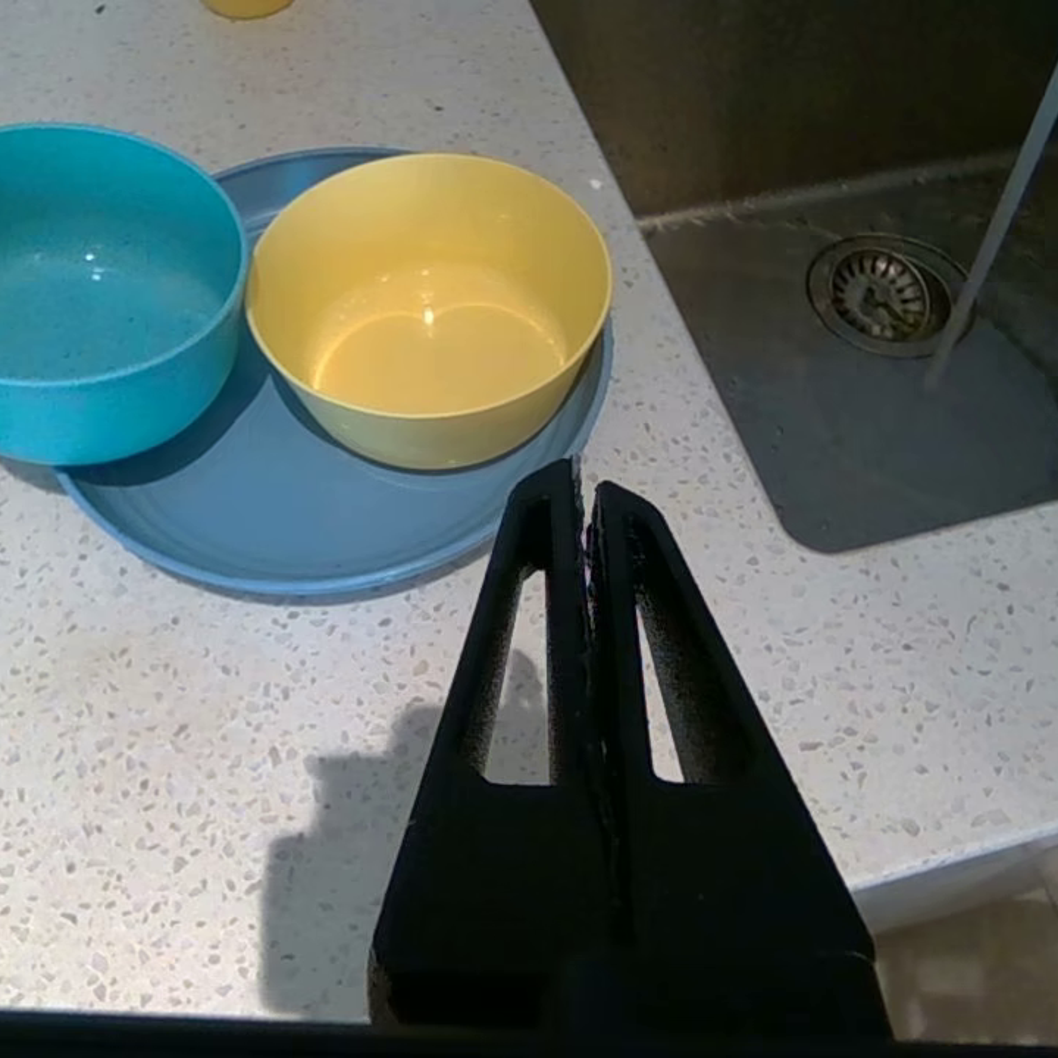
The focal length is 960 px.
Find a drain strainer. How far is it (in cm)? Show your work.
Location: (882, 276)
Opposite edges: (813, 265), (947, 317)
Size in the image = √((947 - 813)² + (317 - 265)²) = 144 px
Physical size ≈ 9.6 cm
Depth = focal length × physical size / size in the image = 960 × 9.6 / 144 = 64.0 cm
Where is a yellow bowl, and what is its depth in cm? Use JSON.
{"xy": [431, 262], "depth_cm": 36.2}
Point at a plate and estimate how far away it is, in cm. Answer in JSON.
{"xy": [262, 512], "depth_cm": 32.1}
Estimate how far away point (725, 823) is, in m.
0.08
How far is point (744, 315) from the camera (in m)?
0.65
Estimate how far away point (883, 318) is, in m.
0.64
